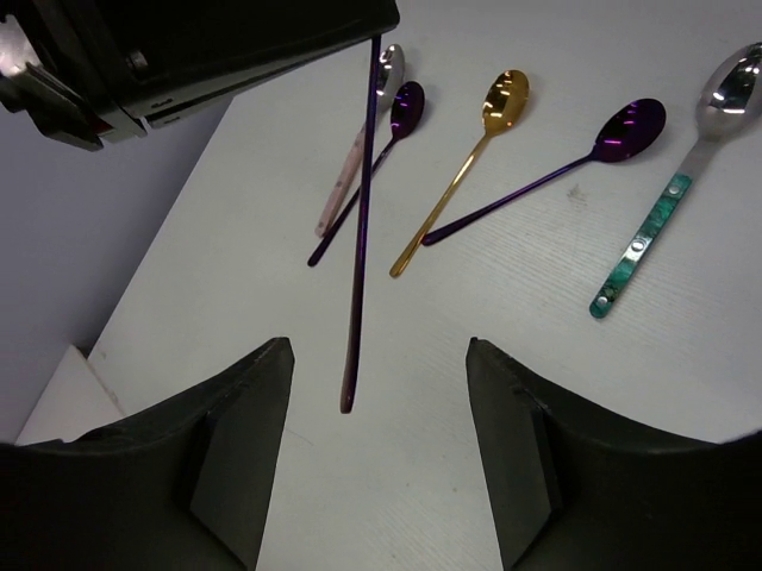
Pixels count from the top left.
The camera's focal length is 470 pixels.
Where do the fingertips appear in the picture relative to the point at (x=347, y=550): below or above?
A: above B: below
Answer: A
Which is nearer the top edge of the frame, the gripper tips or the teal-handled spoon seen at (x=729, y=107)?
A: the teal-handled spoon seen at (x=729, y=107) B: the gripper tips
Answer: A
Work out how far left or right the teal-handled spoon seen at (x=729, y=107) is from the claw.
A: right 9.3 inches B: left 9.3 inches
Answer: A
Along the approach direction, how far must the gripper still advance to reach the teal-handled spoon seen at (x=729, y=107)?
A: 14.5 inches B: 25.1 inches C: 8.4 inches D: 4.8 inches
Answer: C
